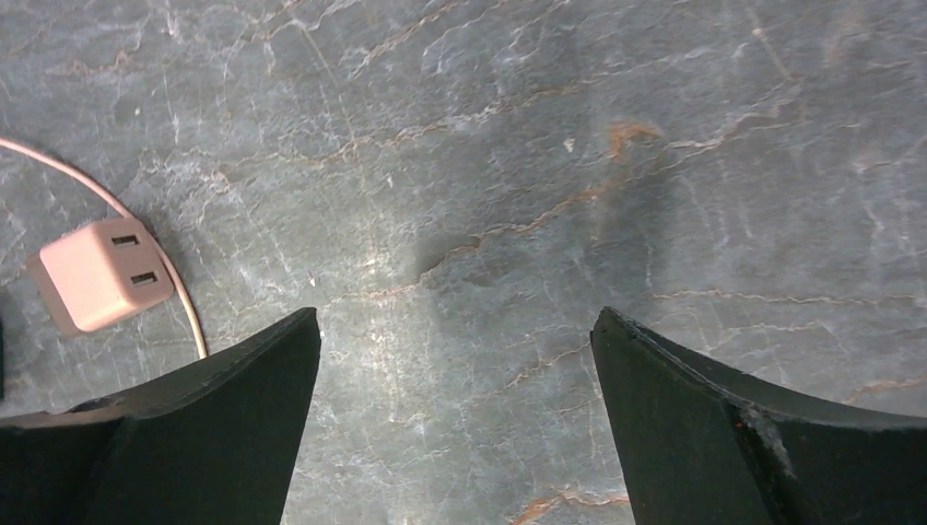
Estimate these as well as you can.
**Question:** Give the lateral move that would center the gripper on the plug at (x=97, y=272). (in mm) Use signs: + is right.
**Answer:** -150

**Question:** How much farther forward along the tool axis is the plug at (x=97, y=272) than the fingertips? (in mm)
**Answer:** 39

